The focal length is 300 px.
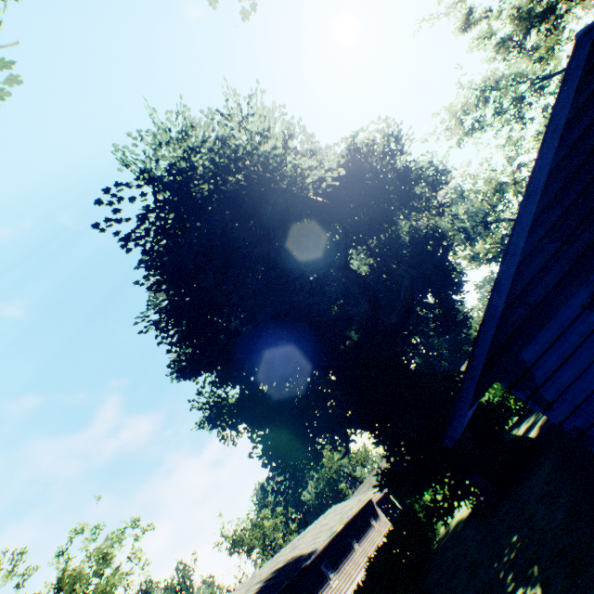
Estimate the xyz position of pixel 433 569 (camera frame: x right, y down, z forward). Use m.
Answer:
(6.86, 13.64, 14.88)

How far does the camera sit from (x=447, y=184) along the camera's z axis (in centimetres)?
1741

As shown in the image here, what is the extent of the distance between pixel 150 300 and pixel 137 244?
16.2m

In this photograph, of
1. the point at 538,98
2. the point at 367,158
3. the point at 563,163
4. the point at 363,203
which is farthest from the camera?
the point at 538,98

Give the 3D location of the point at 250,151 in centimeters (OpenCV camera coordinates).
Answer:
(-173, -536, 1096)

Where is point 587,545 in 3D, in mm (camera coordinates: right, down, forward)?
(6927, 5910, 7070)

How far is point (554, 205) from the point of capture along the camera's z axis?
4902 millimetres

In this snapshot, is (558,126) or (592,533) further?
(592,533)

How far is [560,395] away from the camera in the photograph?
4.45 meters

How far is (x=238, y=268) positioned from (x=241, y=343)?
5.43 metres

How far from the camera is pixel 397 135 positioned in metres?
18.2

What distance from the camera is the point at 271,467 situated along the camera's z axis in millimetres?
24422

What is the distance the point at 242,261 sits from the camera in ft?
49.7

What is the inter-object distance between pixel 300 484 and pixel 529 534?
1435cm

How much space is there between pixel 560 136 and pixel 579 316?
10.0 feet

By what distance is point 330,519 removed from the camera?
3133cm

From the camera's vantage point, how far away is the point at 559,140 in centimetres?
503

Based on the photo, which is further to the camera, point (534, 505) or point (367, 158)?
point (367, 158)

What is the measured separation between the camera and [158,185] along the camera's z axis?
43.6ft

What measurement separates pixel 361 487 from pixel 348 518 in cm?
2195

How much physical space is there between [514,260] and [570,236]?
1030 mm

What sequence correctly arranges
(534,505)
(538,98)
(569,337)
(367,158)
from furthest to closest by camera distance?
(538,98) → (367,158) → (534,505) → (569,337)
